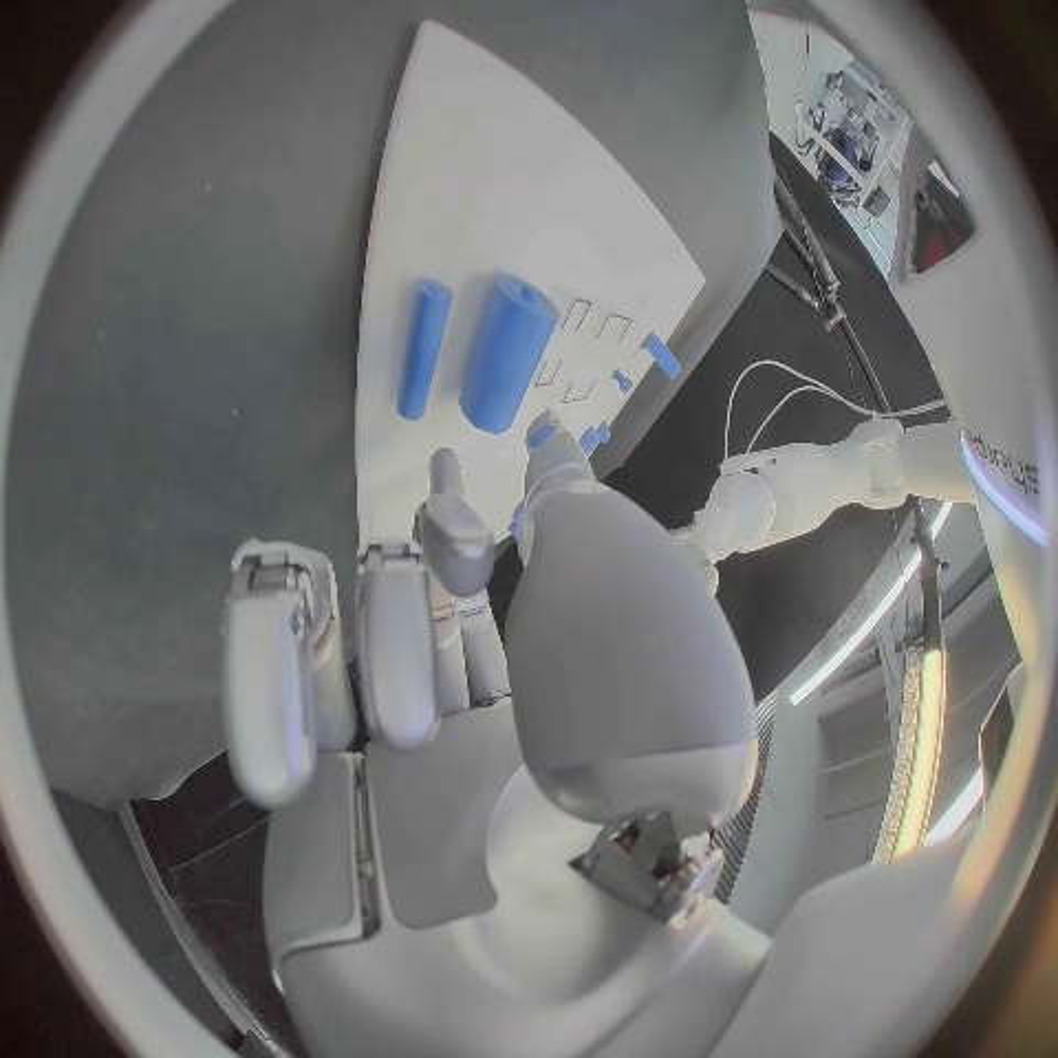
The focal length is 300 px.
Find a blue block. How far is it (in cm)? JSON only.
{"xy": [430, 298], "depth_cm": 9.1}
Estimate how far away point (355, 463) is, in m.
0.142
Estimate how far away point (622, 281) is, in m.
0.181
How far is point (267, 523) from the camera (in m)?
0.120
